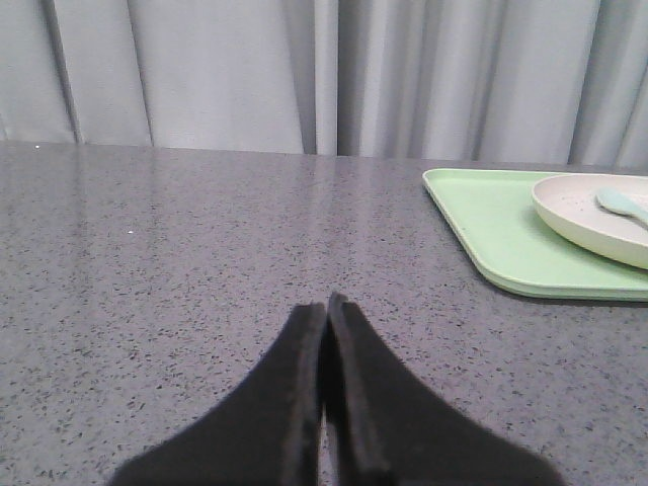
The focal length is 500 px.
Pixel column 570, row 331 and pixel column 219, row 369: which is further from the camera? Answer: pixel column 570, row 331
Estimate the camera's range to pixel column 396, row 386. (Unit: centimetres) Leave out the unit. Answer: 7.9
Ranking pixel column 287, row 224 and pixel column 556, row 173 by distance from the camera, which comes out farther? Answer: pixel column 556, row 173
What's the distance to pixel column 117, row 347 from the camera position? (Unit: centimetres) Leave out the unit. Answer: 25.7
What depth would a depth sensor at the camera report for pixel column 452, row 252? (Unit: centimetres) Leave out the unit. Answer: 38.2
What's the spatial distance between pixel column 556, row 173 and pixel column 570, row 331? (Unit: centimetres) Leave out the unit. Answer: 34.8
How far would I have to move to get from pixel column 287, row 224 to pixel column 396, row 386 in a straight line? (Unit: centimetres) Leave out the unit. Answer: 34.7
